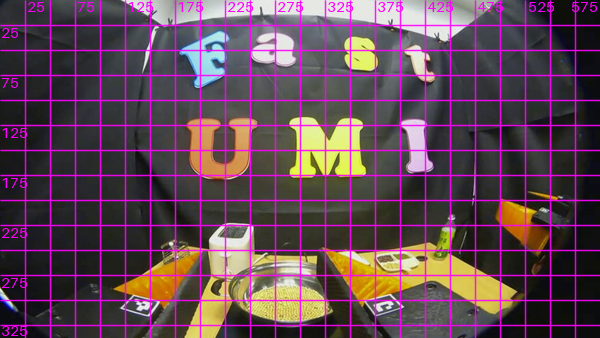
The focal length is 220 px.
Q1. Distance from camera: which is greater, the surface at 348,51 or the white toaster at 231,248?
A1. It would be the surface at 348,51.

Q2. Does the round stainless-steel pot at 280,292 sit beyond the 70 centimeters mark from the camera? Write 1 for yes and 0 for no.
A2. 0

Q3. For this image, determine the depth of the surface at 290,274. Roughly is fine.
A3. 49 centimeters from the camera.

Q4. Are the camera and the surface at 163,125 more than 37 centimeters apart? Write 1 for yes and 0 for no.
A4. 1

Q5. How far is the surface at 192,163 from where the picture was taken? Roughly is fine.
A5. It's about 84 centimeters away.

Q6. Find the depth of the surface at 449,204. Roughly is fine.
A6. Maybe 90 centimeters.

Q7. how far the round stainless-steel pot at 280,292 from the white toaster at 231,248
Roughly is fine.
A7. Close to 20 centimeters.

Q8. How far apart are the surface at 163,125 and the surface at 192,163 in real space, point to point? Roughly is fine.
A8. The distance is about 26 centimeters.

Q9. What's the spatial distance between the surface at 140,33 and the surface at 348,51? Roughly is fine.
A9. Approximately 110 centimeters.

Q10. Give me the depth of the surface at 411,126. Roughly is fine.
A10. 93 centimeters.

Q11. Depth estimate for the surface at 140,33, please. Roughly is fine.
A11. Depth: 66 centimeters.

